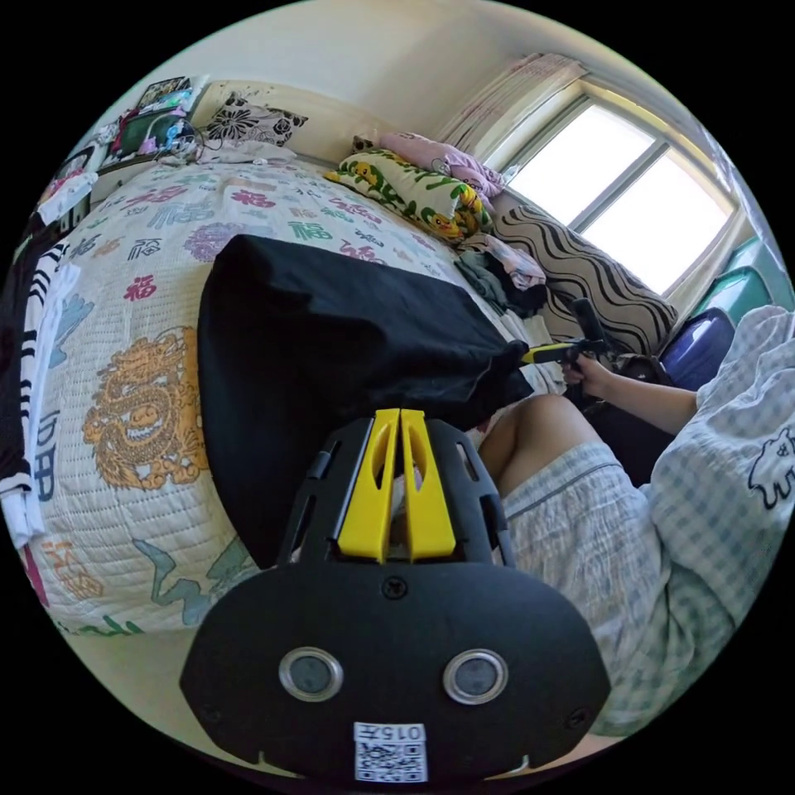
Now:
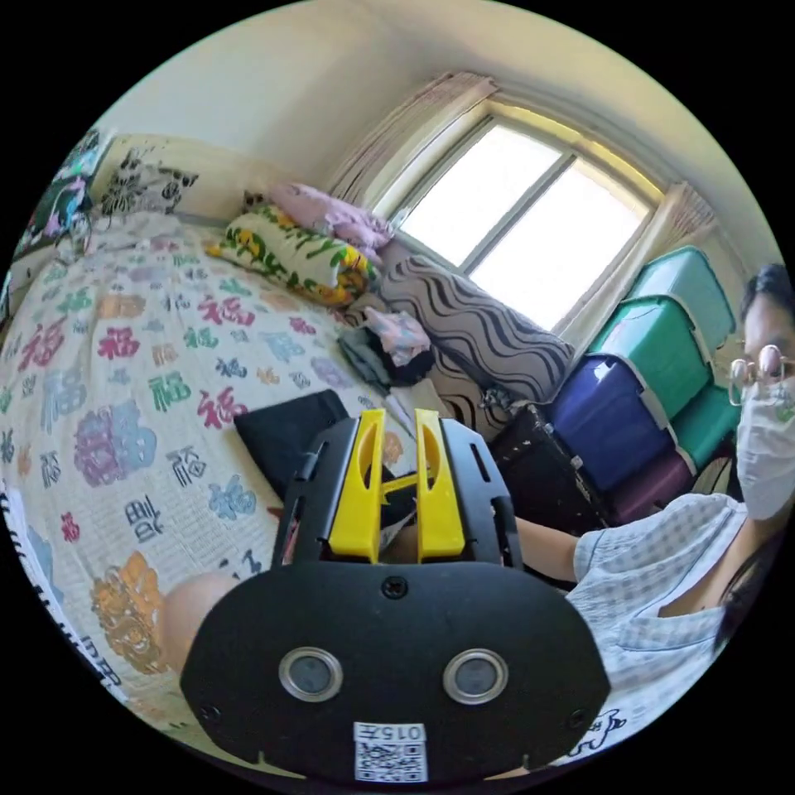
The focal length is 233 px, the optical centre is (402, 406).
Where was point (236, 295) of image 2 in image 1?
[361, 205]
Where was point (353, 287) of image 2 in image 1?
[465, 227]
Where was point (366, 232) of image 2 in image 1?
[481, 177]
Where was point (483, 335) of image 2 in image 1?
[596, 281]
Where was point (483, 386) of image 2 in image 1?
[590, 335]
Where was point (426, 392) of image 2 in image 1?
[537, 328]
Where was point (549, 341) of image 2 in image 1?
[656, 299]
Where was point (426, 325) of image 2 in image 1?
[540, 264]
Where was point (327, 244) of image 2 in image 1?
[446, 180]
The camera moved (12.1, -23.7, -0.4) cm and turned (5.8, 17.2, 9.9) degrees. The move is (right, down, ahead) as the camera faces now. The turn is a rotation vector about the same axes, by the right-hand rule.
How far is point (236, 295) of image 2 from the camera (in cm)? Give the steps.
Same point in image 1: (361, 205)
Lens distortion: too large to triangulate
Depth by eye ≈ 66.5 cm
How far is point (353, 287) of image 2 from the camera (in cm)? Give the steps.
Same point in image 1: (465, 227)
Lens distortion: too large to triangulate
Depth by eye ≈ 113.8 cm
